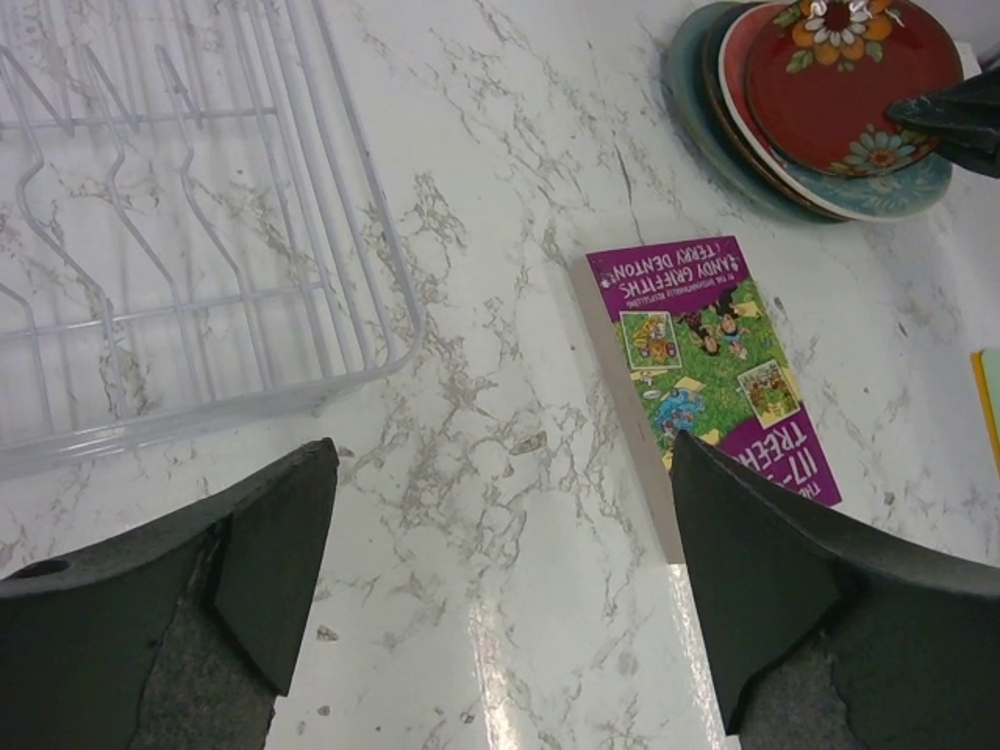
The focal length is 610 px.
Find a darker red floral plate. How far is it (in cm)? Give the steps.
Position in the image: (835, 61)
Edge pixels: (747, 88), (941, 88)
Size in the image = 941 - 747 = 194 px
Actual size ~ 14.7 cm
Distance from the camera = focal length * actual size / size in the image = 610 * 14.7 / 194 = 46.2 cm
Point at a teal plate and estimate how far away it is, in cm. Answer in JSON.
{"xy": [682, 63], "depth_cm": 47.9}
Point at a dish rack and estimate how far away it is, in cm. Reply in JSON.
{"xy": [207, 274], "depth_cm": 33.1}
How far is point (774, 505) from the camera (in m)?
0.098
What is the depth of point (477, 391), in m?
0.362
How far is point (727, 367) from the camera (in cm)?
39.9
